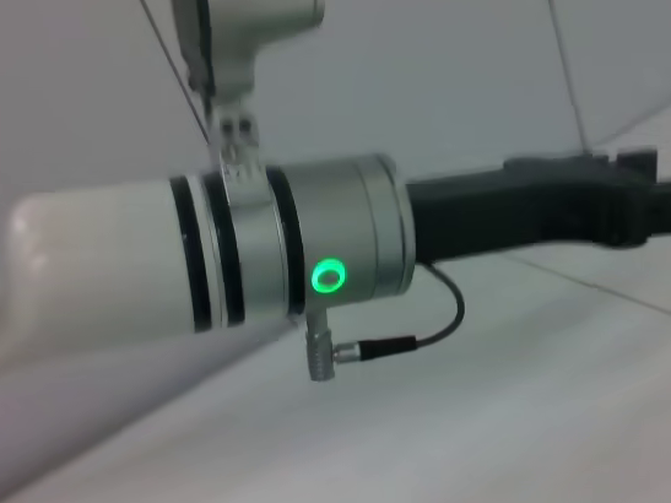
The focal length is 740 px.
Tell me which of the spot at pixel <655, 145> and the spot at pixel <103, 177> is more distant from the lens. Of the spot at pixel <655, 145> and the spot at pixel <103, 177>, the more distant from the viewpoint is the spot at pixel <655, 145>.
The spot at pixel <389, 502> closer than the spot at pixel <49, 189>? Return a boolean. True
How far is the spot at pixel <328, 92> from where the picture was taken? By my estimate, the spot at pixel <328, 92> is 69.4 cm from the camera.
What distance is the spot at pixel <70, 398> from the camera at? The spot at pixel <70, 398> lies at roughly 68.4 cm from the camera.
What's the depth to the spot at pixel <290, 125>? From where the picture was taken, the spot at pixel <290, 125> is about 69.1 cm away.
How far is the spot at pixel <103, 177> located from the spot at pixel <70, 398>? The 3D distance between the spot at pixel <103, 177> and the spot at pixel <70, 398> comes to 20.3 cm.
